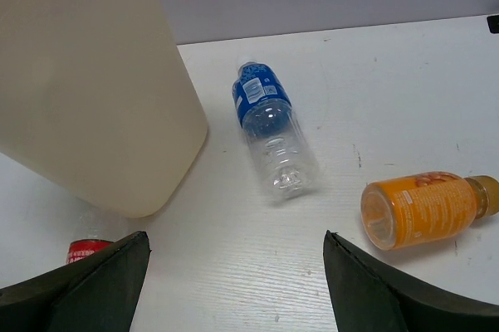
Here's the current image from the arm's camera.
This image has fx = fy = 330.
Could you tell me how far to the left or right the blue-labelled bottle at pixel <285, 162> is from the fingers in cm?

Right by 4.1 centimeters.

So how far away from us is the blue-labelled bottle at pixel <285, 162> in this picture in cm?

32.0 centimeters.

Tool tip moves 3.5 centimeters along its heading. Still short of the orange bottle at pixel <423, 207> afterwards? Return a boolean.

True

